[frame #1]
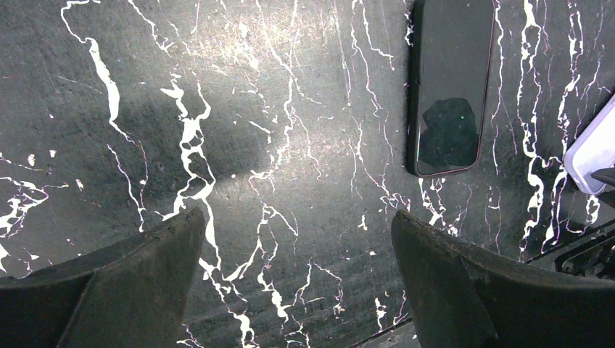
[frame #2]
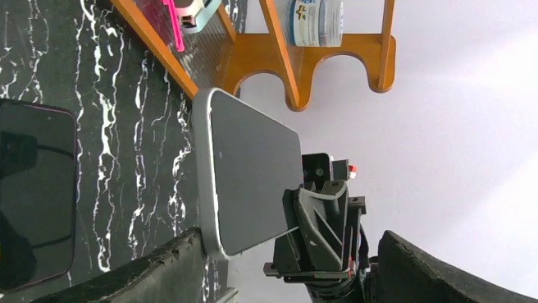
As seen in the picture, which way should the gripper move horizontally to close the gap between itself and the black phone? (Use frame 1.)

Right

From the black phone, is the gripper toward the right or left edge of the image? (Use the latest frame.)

Right

